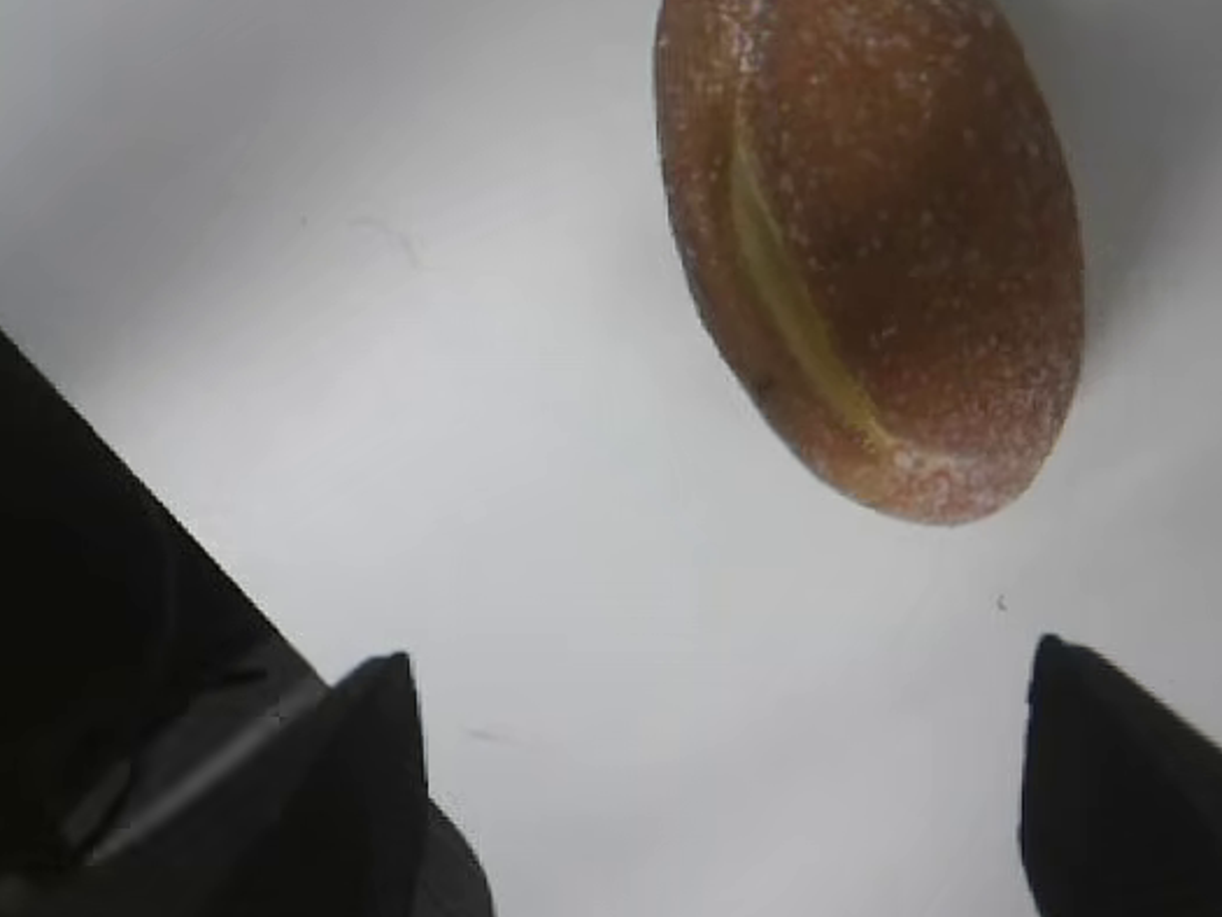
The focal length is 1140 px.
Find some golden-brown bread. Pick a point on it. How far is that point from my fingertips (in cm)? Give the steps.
Where the fingertips would meet: at (721, 727), depth ≈ 12.1 cm
Golden-brown bread: at (874, 215), depth ≈ 16.8 cm
Ahead = object depth - fingertip depth = 16.8 - 12.1 = 4.7 cm
Right of the fingertips ≈ 2.2 cm
Down from the fingertips ≈ -6.5 cm
Total distance = √(ahead² + right² + down²) = √(4.7² + 2.2² + (-6.5)²) = 8.3 cm
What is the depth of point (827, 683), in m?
0.26
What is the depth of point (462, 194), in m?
0.23
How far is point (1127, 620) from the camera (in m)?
0.25
